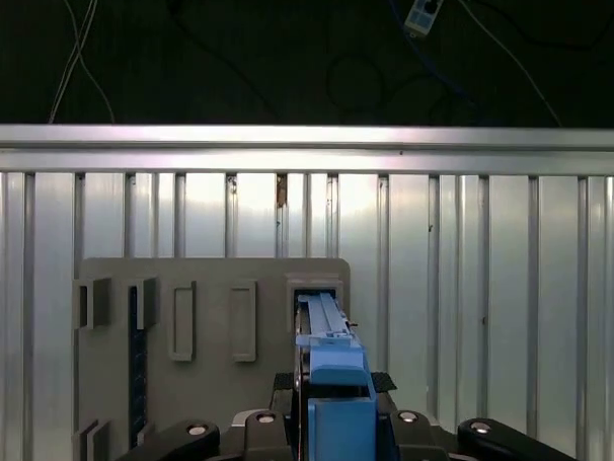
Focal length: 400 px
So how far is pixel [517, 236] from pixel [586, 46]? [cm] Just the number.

116.8

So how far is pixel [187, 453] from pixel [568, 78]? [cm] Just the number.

138.8

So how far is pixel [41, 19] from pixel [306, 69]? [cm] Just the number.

77.0

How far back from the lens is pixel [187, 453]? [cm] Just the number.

9.8

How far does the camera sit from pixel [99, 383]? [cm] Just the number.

30.2

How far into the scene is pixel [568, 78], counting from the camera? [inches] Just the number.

45.0

